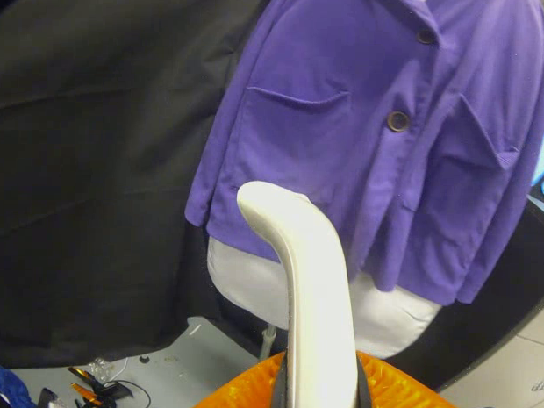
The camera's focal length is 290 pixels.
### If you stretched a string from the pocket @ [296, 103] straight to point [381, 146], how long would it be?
about 10.7 centimetres

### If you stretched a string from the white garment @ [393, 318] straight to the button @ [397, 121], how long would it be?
about 24.7 centimetres

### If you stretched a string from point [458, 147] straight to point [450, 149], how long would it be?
about 0.8 centimetres

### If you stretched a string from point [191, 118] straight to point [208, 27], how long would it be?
about 34.5 centimetres

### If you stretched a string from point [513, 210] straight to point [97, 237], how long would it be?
about 96.9 centimetres

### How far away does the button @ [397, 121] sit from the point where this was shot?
about 24.8 centimetres

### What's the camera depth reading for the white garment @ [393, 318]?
about 28.4 centimetres

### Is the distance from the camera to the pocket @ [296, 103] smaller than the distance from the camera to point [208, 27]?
yep

